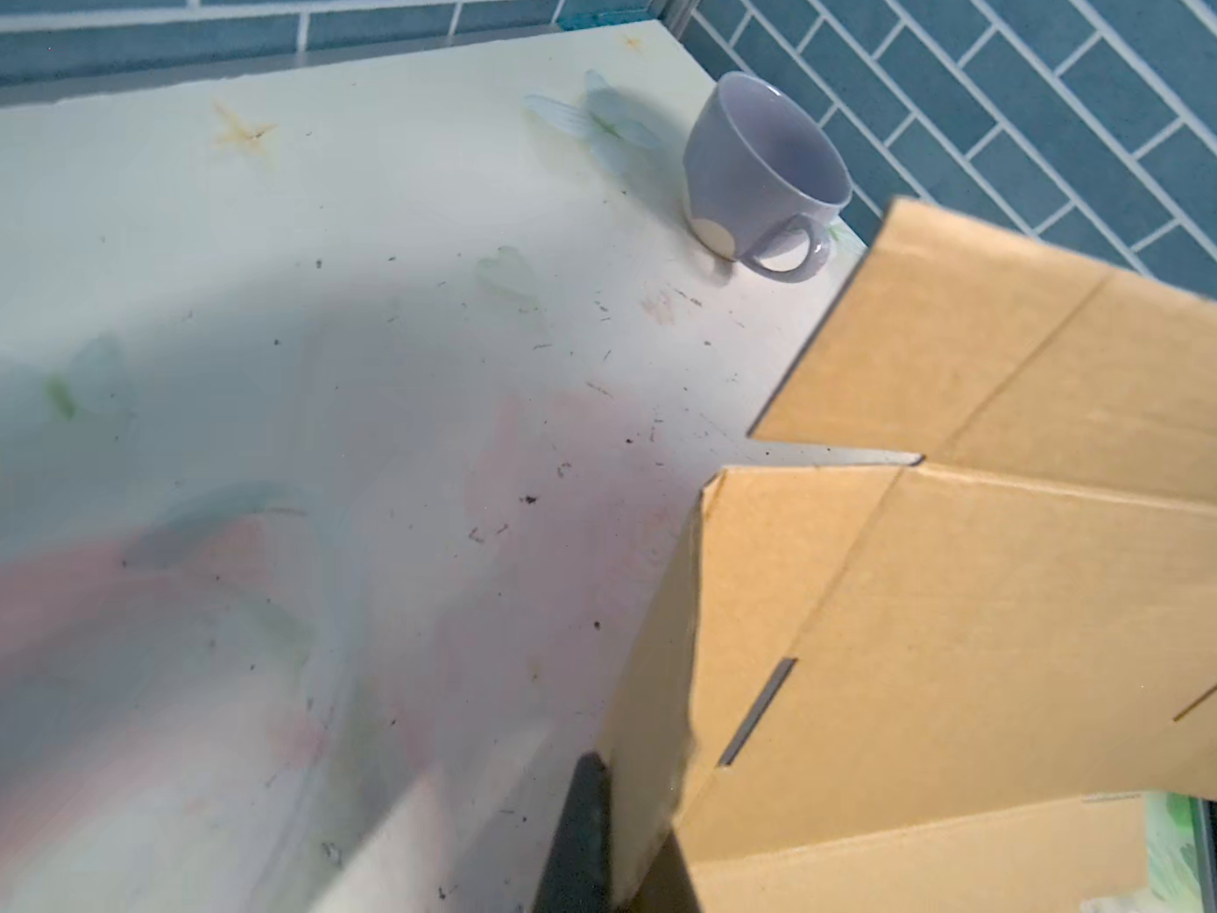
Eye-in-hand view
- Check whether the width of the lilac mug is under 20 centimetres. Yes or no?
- Yes
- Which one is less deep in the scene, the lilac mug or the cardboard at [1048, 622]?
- The cardboard
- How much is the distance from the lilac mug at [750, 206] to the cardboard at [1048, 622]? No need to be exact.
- 30 centimetres
